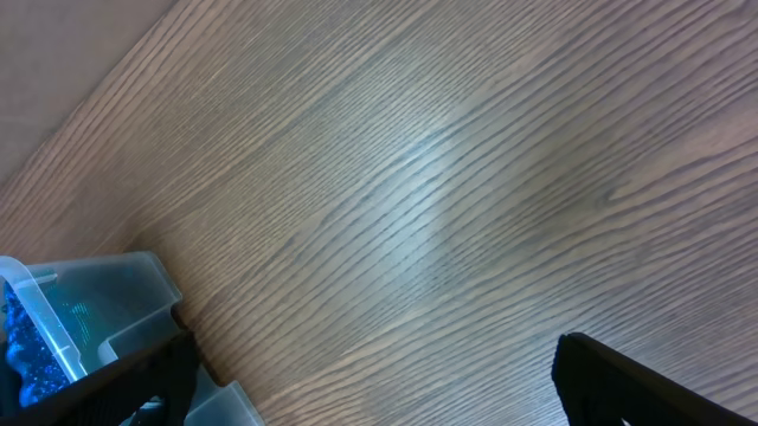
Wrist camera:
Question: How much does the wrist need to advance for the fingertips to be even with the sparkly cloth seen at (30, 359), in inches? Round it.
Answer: 6

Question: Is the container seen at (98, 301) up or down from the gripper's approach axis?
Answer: down

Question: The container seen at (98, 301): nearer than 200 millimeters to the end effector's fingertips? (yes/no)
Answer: no

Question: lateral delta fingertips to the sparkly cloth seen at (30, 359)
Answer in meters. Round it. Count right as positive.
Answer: -0.28

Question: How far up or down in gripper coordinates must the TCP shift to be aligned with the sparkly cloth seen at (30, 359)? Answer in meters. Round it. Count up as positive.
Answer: -0.16

